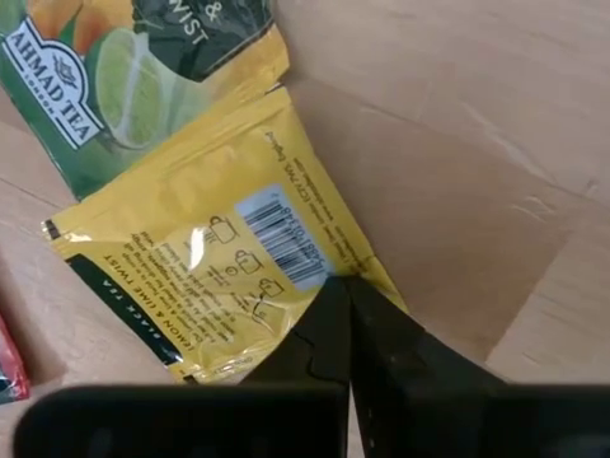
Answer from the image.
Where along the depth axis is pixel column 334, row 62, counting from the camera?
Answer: It's 0.095 meters away.
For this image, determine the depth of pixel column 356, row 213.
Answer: Close to 0.103 meters.
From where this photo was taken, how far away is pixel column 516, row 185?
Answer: Depth: 0.091 meters.
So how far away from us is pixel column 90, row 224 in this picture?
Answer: Roughly 0.105 meters from the viewpoint.
